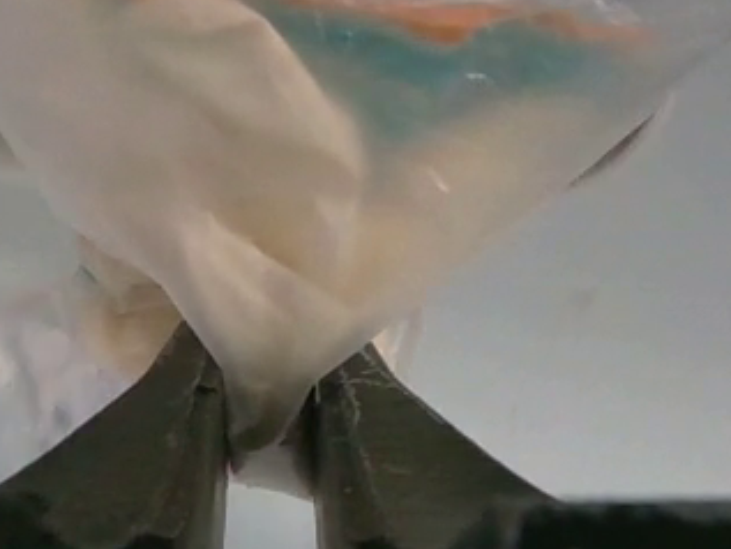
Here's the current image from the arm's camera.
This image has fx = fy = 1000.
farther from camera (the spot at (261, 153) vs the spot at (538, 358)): The spot at (538, 358).
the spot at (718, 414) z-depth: 35.6cm.
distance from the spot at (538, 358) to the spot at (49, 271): 17.8cm.
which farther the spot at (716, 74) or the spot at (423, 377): The spot at (423, 377).
